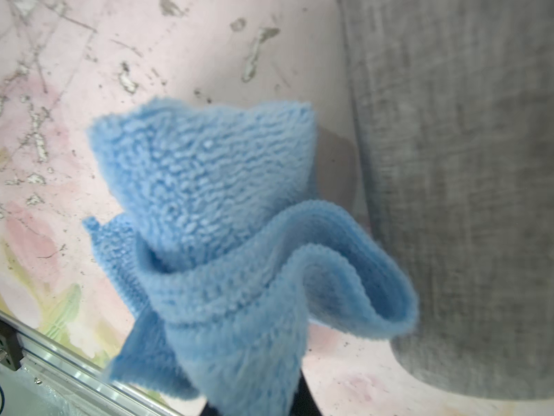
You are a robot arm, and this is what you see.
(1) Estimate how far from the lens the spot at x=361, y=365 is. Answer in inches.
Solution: 5.8in
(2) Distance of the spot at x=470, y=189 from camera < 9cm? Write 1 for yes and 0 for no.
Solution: 1
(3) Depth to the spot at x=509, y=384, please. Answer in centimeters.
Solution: 8.5cm
